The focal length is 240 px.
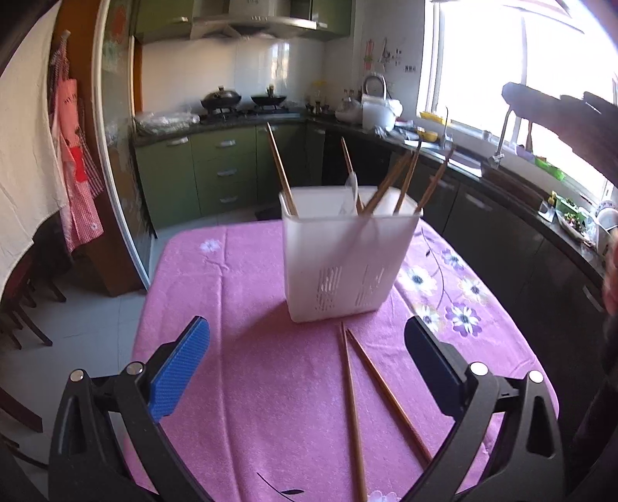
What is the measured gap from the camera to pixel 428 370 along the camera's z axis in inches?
3.14

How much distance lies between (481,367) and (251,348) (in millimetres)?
253

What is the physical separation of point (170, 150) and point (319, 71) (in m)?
1.673

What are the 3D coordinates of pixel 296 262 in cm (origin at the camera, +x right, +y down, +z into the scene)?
(-1.0, 0.8, 23.1)

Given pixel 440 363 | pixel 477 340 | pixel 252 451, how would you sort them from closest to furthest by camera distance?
pixel 440 363 < pixel 252 451 < pixel 477 340

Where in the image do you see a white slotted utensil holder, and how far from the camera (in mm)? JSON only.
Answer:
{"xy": [348, 263], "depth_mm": 244}

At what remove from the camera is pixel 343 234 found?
0.218 meters

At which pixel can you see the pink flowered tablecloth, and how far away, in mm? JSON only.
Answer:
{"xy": [240, 309], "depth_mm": 312}

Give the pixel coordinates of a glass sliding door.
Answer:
(116, 174)

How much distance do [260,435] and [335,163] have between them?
5.034ft

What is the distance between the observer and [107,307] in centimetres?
104.9

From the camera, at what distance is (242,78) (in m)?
1.626

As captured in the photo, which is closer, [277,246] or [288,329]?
[288,329]

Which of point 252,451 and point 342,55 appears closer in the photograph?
point 252,451

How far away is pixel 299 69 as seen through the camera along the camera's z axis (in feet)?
5.929

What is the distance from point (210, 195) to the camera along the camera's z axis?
5.447ft

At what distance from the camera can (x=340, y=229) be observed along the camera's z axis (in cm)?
21.3

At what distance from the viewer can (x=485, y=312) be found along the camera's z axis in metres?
0.314

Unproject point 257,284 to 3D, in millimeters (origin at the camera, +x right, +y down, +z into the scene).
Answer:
(-74, 47, 353)

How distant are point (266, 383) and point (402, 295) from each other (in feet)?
0.784
